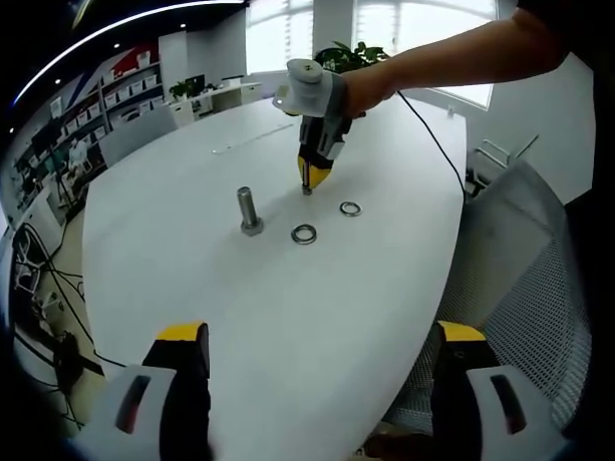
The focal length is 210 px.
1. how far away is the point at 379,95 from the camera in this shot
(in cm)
Approximately 22.5cm.
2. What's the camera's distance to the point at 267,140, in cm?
Close to 55.9cm.
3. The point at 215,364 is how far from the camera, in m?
Approximately 0.161m.
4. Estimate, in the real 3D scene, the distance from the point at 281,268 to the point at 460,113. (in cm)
267.7cm
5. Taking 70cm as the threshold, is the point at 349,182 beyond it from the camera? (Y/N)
N.
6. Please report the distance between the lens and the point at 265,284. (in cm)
Depth: 23.1cm.
